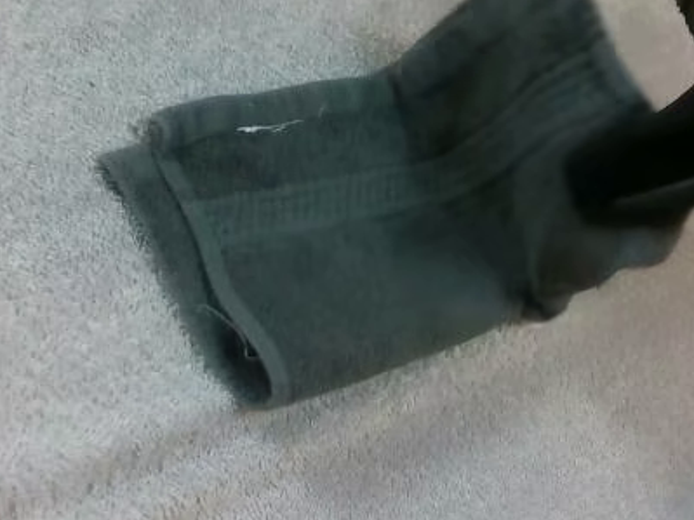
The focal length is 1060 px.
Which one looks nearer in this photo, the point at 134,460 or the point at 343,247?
the point at 134,460

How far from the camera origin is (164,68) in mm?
453

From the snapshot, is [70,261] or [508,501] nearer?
[70,261]

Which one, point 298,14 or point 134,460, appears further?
point 298,14

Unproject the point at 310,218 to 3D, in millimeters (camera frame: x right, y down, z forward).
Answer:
(-16, -18, 463)

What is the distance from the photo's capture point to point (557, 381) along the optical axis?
0.51m

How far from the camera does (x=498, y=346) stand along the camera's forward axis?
1.641 ft

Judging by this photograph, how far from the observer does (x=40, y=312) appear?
387mm

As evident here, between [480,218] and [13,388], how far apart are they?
0.23 meters

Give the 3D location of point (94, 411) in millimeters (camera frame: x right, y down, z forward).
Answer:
(-90, 54, 384)

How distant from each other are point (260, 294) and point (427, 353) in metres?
0.09

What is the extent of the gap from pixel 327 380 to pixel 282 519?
0.199ft

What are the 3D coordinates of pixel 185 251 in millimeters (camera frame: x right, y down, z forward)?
(-63, -3, 423)

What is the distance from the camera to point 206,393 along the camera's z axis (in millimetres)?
409

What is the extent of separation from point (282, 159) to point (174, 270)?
3.05 inches

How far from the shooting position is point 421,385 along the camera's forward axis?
1.531 ft

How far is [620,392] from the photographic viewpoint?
1.762 feet

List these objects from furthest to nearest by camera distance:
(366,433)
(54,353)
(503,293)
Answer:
(503,293)
(366,433)
(54,353)

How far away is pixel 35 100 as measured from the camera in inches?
16.40

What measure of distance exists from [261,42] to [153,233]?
116 mm

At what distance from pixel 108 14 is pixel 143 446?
17.9cm

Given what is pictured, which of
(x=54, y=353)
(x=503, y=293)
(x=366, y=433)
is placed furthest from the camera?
(x=503, y=293)

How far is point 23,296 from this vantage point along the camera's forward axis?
1.267 feet
